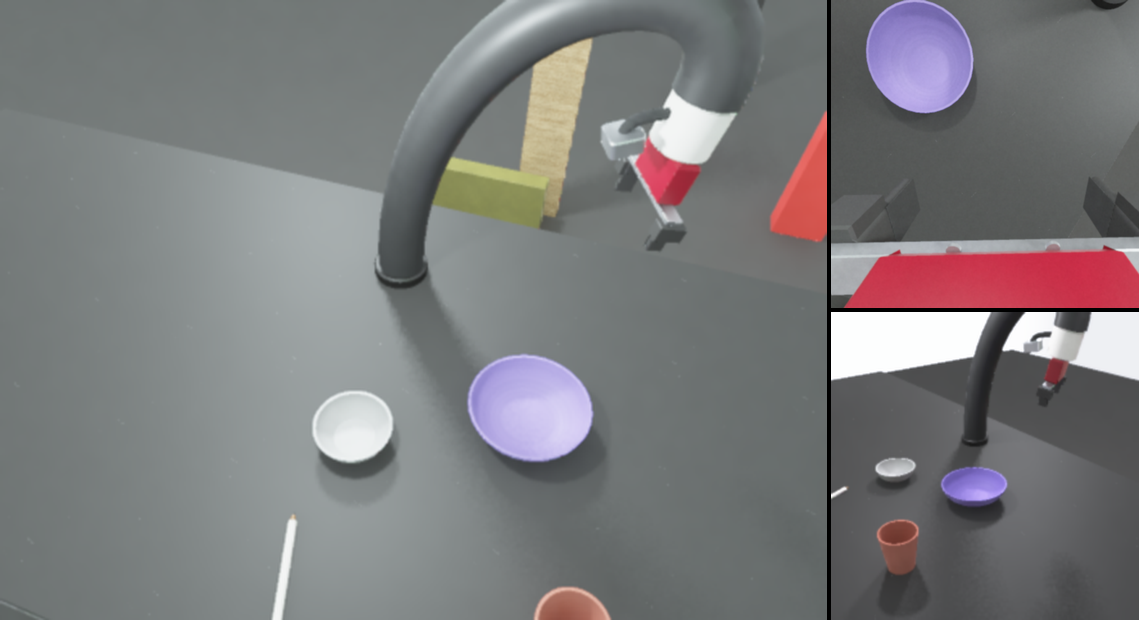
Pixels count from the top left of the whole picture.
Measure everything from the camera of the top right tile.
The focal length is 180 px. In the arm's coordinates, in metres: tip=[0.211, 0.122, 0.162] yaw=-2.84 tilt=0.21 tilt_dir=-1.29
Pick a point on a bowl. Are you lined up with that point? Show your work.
Bowl: pixel (919, 56)
Where the gripper would land: (1001, 143)
Gap right in the image ≈ -0.142 m
Gap up in the image ≈ 0.157 m
Image right, in the arm's axes = (cos(yaw), sin(yaw)) = (cos(-2.84), sin(-2.84)) = (-0.955, -0.297)
Image up, in the arm's axes = (-sin(yaw), cos(yaw)) = (0.297, -0.955)
Move = gap right * image right + gap up * image up = -0.142 * (-0.955, -0.297) + 0.157 * (0.297, -0.955) = (0.182, -0.108) m
New position = tip + move = (0.211, 0.122) + (0.182, -0.108) = (0.393, 0.014) m
Length of the move = sqrt(0.182^2 + (-0.108)^2) = 0.212 m
Lined up (within 0.02 m)? 0.212 >= 0.02, so no
